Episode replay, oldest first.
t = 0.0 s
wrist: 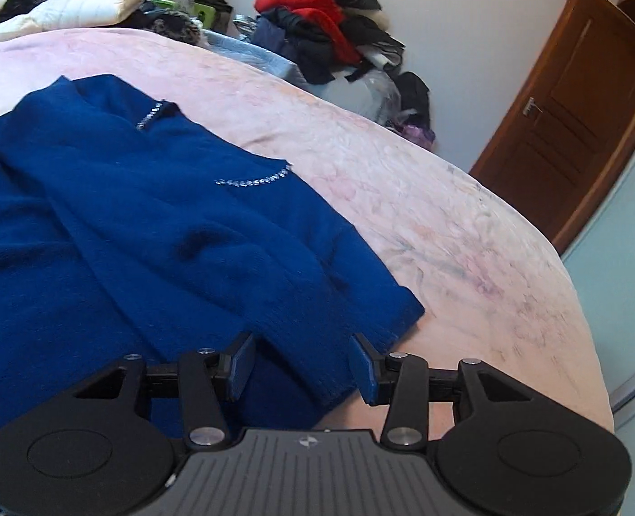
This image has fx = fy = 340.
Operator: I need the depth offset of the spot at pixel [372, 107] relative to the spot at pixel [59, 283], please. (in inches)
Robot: 62.0 inches
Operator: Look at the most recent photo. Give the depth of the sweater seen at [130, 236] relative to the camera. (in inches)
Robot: 7.4 inches
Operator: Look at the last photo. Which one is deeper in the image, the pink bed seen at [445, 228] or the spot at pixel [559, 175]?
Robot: The spot at pixel [559, 175]
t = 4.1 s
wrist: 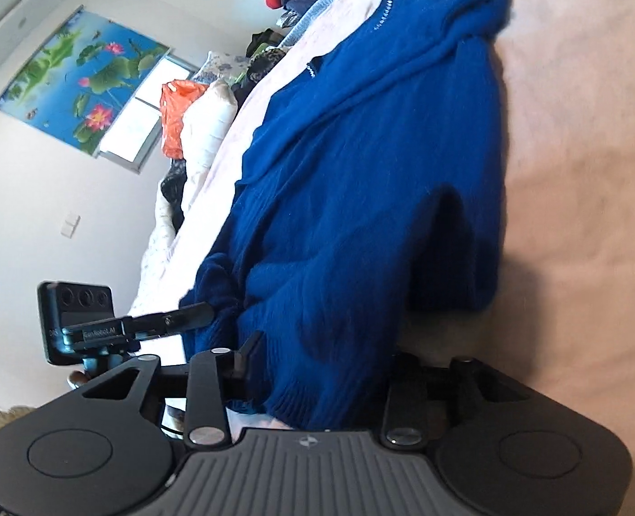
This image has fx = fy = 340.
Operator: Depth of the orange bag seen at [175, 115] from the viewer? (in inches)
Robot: 49.3 inches
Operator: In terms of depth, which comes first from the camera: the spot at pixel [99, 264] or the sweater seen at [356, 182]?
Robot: The sweater seen at [356, 182]
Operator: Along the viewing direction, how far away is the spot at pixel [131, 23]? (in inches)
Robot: 81.3 inches
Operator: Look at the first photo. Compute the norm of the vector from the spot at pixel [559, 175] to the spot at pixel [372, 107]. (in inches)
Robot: 55.8 inches
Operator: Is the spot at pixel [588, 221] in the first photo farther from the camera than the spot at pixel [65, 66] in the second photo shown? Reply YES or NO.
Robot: NO
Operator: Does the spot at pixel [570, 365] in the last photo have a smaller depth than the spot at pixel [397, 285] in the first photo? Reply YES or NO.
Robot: YES
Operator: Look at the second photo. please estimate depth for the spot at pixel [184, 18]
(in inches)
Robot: 92.7 inches
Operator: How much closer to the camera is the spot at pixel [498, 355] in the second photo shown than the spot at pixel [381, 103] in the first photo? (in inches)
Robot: 64.2 inches
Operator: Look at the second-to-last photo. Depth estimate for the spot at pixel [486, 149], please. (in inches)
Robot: 78.7 inches
